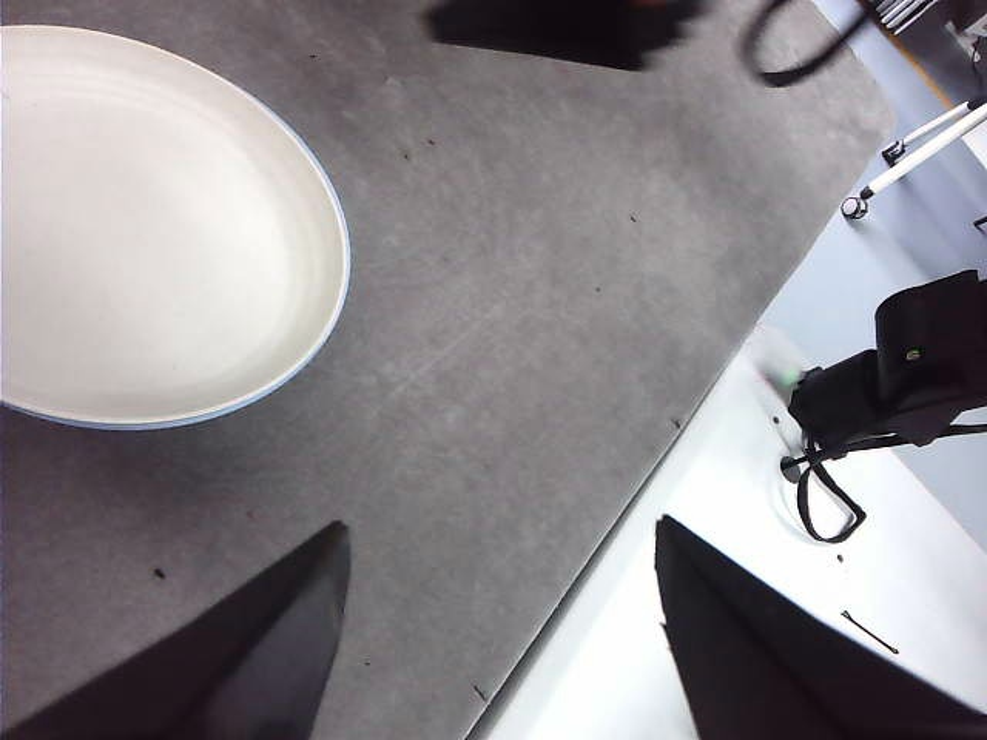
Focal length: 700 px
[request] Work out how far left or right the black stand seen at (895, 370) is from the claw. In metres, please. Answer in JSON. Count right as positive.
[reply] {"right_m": 0.24}
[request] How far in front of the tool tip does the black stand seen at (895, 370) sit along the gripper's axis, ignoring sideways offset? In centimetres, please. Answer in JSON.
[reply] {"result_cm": 31}
